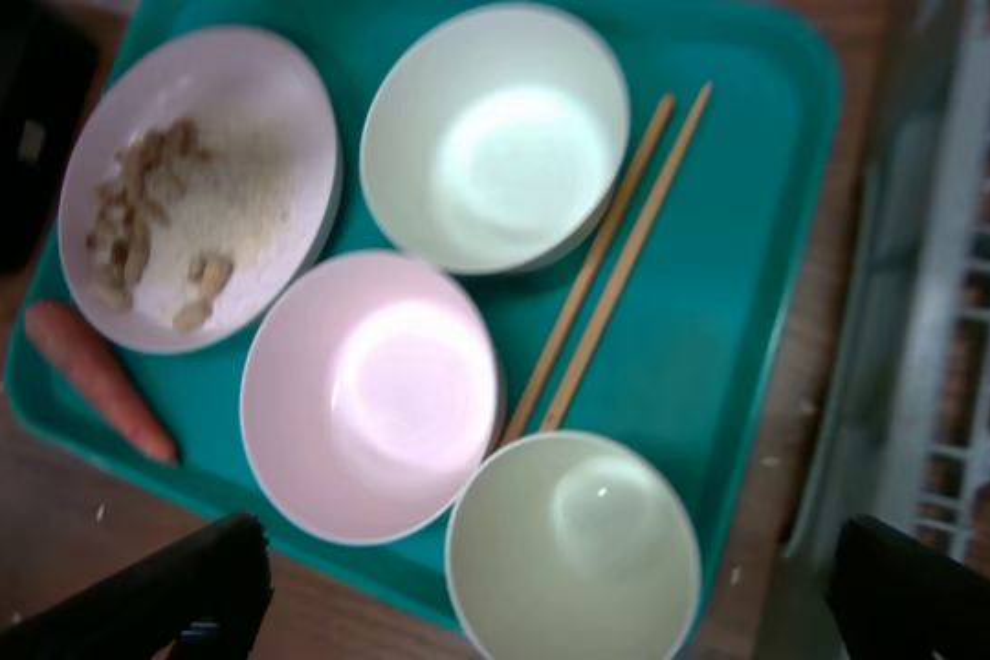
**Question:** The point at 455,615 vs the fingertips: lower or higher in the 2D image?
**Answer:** lower

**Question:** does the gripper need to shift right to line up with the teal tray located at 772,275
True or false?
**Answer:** true

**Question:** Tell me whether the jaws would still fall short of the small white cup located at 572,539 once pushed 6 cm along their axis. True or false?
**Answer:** true

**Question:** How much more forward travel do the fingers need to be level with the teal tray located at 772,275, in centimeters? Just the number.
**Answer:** 16.8

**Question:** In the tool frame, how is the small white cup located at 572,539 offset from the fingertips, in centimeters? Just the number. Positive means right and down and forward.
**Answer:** [1.0, 11.4, 11.9]

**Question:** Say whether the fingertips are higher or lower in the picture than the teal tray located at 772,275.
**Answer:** lower

